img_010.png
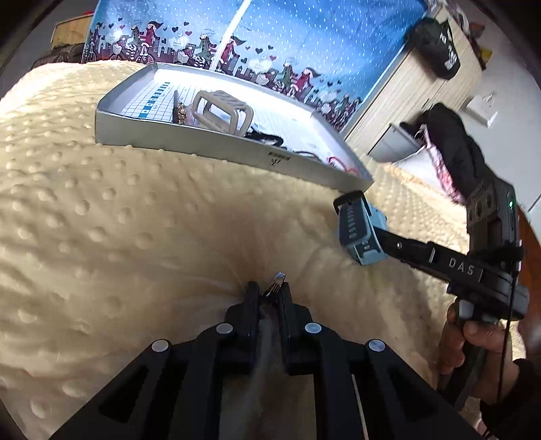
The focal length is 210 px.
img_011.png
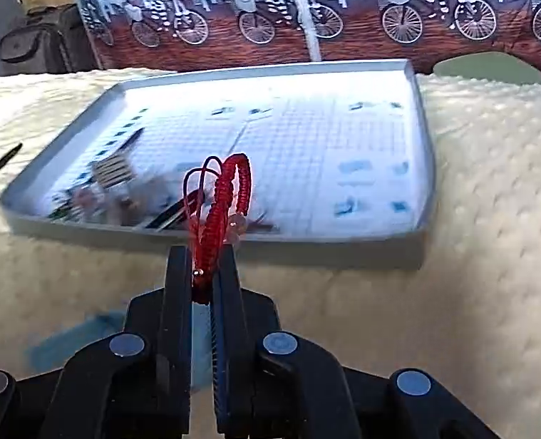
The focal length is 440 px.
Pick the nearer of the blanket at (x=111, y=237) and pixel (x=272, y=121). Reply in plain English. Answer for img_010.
Weighing the blanket at (x=111, y=237) against pixel (x=272, y=121) for camera distance, the nearer is the blanket at (x=111, y=237).
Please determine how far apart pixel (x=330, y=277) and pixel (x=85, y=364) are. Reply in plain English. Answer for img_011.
The vector from pixel (x=330, y=277) to pixel (x=85, y=364) has a length of 217 mm.
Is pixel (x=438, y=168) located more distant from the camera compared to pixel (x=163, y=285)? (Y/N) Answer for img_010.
Y
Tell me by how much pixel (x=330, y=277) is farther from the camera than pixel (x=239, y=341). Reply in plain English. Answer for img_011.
Along the optical axis, pixel (x=330, y=277) is offset behind pixel (x=239, y=341) by 189 mm.
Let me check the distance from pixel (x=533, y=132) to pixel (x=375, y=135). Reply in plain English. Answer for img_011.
The distance of pixel (x=533, y=132) from pixel (x=375, y=135) is about 144 mm.
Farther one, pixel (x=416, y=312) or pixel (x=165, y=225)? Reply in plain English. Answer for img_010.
Given pixel (x=416, y=312) and pixel (x=165, y=225), the farther one from the lens is pixel (x=416, y=312).
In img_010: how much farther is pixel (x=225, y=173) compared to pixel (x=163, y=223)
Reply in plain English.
The camera's distance to pixel (x=225, y=173) is greater than its distance to pixel (x=163, y=223) by 59 mm.
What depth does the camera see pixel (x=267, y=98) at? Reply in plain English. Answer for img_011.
Relative to the camera, pixel (x=267, y=98) sits at a depth of 462 mm.
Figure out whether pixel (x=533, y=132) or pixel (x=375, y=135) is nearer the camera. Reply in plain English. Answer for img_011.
The nearer to the camera, of pixel (x=375, y=135) and pixel (x=533, y=132), is pixel (x=533, y=132).
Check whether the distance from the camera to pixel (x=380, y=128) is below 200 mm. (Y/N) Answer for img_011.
N
